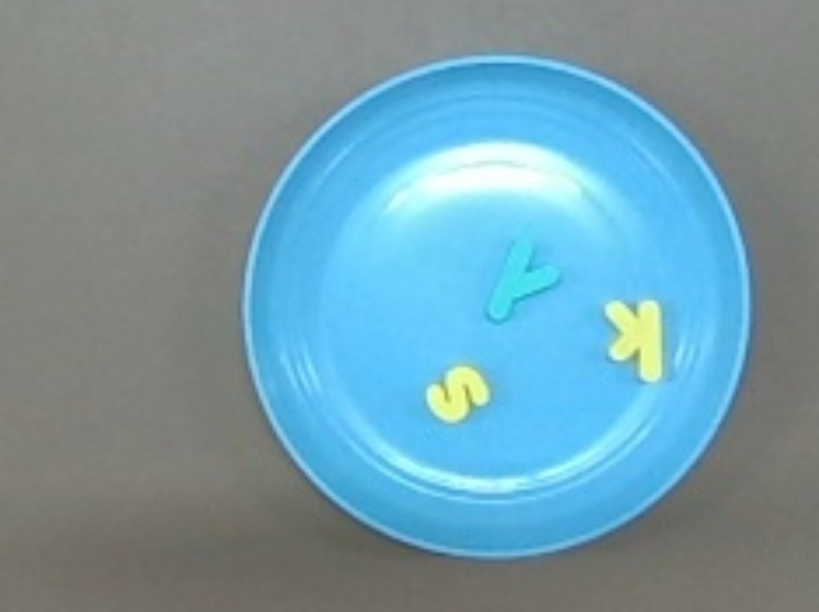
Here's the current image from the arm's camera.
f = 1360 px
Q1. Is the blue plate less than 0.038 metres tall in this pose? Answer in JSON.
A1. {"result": true}

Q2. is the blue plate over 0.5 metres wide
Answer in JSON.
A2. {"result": false}

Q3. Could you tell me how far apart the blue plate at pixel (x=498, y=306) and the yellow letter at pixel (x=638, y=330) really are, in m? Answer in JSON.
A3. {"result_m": 0.057}

